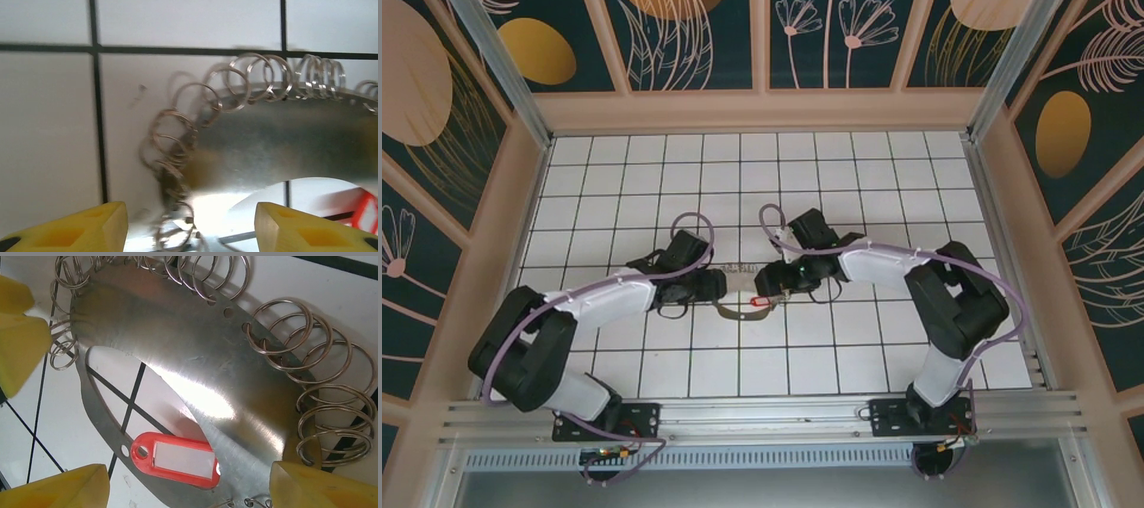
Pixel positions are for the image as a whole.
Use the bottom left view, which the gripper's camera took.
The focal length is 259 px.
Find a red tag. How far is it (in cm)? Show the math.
Location: (173, 459)
Edges: (130, 448), (218, 467)
Size in the image = √((218 − 130)² + (467 − 448)²) = 90 px
Physical size ≈ 4.7 cm
Distance from the camera = focal length × physical size ÷ size in the image = 259 × 4.7 ÷ 90 = 13.5 cm
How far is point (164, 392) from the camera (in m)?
0.139
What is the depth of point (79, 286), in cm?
16.4
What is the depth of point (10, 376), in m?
0.114
